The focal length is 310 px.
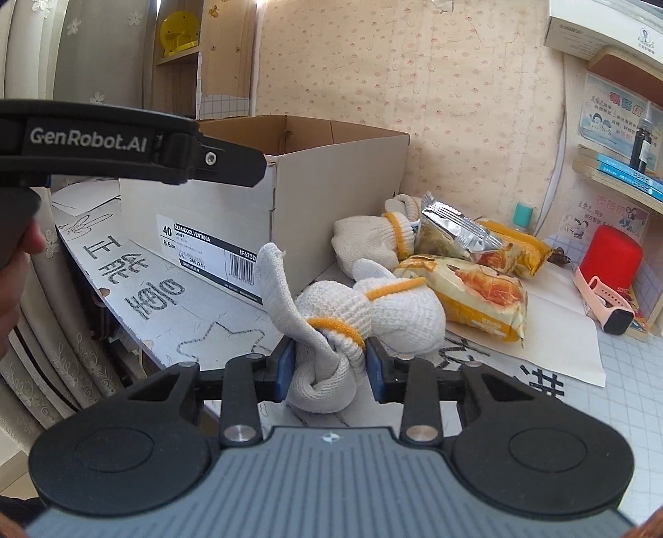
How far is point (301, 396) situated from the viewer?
0.397ft

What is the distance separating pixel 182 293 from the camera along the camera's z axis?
243 mm

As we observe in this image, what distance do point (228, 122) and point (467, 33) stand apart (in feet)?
1.25

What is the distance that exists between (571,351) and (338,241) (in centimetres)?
24.0

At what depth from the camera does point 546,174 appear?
14.34 inches

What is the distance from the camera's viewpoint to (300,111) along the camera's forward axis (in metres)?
0.54

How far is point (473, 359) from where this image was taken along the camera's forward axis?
0.690 ft

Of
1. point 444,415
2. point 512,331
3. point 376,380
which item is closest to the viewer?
point 376,380

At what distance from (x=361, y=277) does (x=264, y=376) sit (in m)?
0.14

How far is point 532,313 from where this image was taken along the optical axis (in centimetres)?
25.9

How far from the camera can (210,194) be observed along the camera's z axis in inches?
8.00

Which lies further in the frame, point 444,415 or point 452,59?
point 452,59

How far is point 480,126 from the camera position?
0.39 meters

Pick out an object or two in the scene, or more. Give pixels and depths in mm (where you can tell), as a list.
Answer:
- knotted white knit glove (327,331): 126 mm
- pink smartwatch (609,306)
- red cylinder (611,257)

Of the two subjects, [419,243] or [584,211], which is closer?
[419,243]

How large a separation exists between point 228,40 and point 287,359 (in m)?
0.64

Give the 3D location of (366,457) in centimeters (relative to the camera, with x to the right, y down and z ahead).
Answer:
(0.6, 3.5, 5.0)

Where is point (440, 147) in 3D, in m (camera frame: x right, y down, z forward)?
(0.169, -0.191, 0.440)
